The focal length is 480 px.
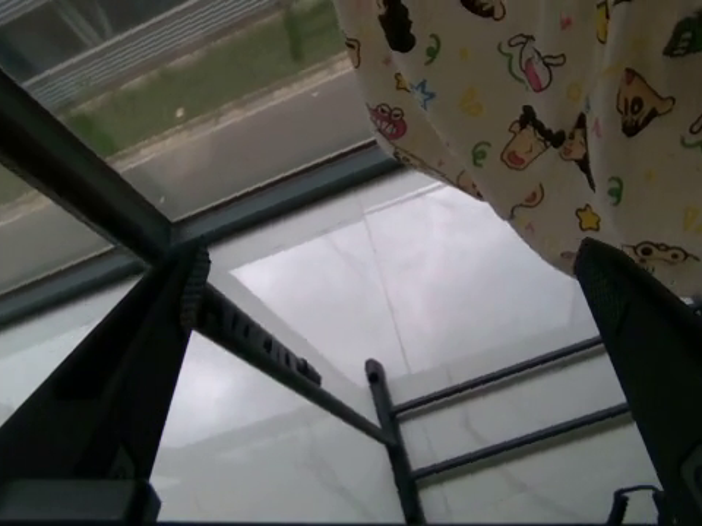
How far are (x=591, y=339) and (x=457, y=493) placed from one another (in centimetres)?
42.5

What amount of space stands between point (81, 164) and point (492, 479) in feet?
3.897

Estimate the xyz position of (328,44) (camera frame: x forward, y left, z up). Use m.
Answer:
(1.171, 0.056, 0.537)

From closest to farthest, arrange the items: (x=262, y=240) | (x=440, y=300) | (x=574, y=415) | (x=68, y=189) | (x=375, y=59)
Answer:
(x=68, y=189)
(x=375, y=59)
(x=574, y=415)
(x=440, y=300)
(x=262, y=240)

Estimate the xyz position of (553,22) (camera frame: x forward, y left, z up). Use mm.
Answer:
(288, -122, 146)

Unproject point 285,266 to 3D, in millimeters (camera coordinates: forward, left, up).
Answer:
(1366, 186, -11)

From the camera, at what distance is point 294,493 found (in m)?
1.042

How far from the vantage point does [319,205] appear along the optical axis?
1438 mm

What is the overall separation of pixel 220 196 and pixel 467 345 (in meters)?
0.912

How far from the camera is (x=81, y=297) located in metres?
1.517

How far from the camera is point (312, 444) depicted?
108.7 centimetres

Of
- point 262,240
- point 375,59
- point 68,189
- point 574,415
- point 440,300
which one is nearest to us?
point 68,189

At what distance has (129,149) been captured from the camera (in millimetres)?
1330

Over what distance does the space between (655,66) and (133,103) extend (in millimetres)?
1222

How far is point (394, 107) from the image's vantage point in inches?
18.43

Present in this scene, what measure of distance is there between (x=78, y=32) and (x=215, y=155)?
0.451 metres

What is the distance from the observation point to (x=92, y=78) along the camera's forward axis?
1.140 metres

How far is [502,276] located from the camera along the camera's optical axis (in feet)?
3.785

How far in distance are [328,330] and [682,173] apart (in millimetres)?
974

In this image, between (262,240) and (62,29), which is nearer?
(62,29)

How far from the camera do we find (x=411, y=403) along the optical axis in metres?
1.064

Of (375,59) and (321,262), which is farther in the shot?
(321,262)

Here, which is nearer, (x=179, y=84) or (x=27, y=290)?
(x=179, y=84)
